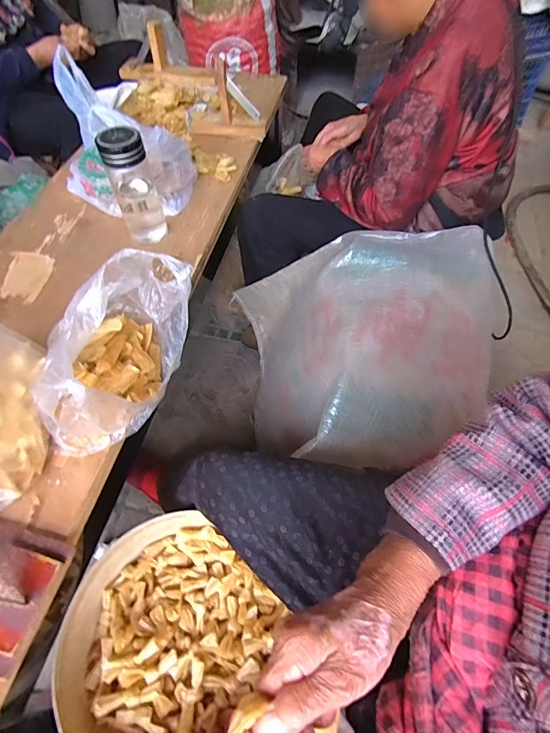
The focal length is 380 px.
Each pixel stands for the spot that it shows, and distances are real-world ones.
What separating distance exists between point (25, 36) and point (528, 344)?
1.74 meters

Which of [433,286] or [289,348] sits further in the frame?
[289,348]

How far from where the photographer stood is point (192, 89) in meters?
1.03

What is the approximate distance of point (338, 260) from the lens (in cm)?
75.6

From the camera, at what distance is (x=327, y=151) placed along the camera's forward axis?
0.91m

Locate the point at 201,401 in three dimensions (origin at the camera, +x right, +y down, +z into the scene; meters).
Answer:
(-0.201, 0.096, 1.052)

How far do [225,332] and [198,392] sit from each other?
222 millimetres

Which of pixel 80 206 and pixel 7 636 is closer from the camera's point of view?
pixel 7 636

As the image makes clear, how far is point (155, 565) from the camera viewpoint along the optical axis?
0.60 metres

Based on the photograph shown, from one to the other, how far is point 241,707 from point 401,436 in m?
0.49

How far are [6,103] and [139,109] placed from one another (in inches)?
18.78

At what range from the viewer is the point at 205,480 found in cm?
47.6

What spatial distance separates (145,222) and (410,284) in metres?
0.49

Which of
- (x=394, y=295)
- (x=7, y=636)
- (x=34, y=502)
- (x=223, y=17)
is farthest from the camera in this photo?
(x=223, y=17)

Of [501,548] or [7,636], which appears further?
[7,636]

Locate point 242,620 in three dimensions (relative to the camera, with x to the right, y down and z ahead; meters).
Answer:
(-0.046, 0.360, 0.544)

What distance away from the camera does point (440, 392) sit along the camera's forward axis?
669 millimetres

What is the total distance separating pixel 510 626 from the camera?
27.5 centimetres

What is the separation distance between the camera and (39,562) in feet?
1.31

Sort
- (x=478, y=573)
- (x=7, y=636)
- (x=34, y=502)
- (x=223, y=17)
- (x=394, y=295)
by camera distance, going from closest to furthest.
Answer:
(x=478, y=573), (x=7, y=636), (x=34, y=502), (x=394, y=295), (x=223, y=17)

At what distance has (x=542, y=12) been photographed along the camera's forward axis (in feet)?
4.56

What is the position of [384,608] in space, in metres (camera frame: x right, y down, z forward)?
(0.074, 0.164, 0.260)

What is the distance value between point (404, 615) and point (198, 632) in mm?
396
